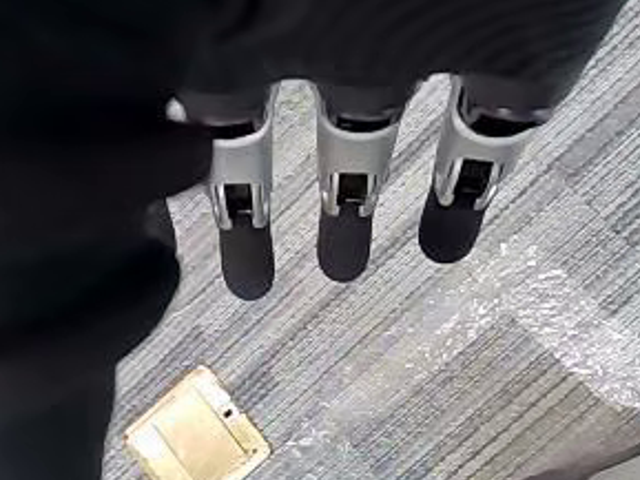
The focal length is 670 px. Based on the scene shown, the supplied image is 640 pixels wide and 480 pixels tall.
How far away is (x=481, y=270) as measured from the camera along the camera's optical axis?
57.8 centimetres

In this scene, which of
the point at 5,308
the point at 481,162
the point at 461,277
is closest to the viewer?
the point at 5,308

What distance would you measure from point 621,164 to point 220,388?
0.403 metres

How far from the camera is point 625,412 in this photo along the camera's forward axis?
545mm

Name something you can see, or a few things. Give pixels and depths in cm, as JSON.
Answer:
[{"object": "brass floor plate", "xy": [198, 443], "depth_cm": 59.1}]

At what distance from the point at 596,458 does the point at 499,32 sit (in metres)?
0.541

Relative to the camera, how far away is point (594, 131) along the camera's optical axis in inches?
24.11

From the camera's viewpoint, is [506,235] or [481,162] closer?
[481,162]

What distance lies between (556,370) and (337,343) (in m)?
0.185

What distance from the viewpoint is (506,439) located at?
1.774 feet

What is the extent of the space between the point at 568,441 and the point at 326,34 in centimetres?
53.8

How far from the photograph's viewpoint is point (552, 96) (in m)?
0.121

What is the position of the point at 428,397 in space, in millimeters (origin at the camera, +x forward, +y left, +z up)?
(560, -92, -134)

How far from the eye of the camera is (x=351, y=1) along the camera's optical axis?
2.56 inches

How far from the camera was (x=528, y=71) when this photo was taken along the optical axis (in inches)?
3.42

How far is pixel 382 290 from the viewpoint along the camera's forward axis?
0.592 meters

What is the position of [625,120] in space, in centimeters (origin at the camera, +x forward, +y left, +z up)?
(60.8, -26.6, 10.1)

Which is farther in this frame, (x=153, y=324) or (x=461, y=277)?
(x=461, y=277)
